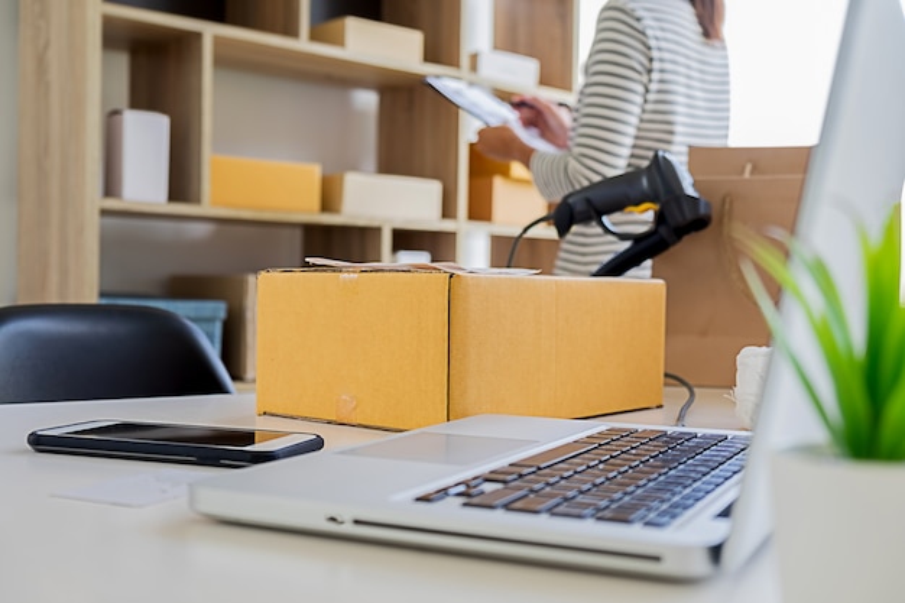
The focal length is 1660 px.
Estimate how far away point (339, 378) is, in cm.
118.3
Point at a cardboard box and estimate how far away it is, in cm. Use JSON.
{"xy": [454, 344], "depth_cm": 112.4}
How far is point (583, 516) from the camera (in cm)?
78.2
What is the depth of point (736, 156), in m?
1.539
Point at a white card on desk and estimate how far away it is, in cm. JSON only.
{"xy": [136, 489], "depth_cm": 90.2}
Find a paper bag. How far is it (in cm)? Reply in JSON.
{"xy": [714, 258], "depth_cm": 148.0}
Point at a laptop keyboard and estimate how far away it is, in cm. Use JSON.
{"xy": [610, 477], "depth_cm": 86.4}
